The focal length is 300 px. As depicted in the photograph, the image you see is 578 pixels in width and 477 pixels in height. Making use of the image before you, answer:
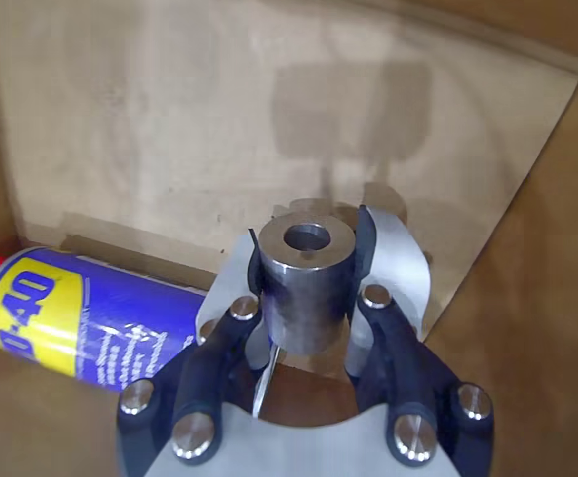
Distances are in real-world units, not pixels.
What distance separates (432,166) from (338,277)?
0.075 meters

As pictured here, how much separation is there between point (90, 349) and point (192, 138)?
0.114 meters

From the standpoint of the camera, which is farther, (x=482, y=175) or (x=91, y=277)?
(x=91, y=277)

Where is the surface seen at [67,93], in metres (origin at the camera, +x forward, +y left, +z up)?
(0.155, 0.116, 0.075)

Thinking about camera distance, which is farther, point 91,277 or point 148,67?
point 91,277

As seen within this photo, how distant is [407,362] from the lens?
0.070m

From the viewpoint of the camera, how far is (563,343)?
8.4 centimetres

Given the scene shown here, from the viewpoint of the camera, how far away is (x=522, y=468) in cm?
8.5

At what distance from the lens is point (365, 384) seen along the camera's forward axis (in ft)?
0.274

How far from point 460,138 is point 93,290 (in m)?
0.194

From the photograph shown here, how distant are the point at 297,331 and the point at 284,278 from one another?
0.027 meters

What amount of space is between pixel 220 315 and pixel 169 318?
7.1 cm

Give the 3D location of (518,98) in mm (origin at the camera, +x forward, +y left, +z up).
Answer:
(112, -97, 60)

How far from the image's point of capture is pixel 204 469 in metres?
0.057

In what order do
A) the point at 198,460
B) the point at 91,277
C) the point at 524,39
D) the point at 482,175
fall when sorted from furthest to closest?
the point at 91,277 > the point at 482,175 > the point at 524,39 > the point at 198,460

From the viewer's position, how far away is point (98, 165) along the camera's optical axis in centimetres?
17.2

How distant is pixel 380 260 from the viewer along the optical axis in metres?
0.092

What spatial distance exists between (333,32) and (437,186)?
8.3cm

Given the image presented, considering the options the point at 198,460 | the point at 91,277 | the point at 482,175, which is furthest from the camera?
the point at 91,277

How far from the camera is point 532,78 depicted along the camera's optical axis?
0.107 m

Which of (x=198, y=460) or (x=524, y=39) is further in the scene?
(x=524, y=39)

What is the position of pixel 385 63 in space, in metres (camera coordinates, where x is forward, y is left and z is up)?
(0.118, -0.040, 0.074)

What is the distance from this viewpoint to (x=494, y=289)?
0.424 feet
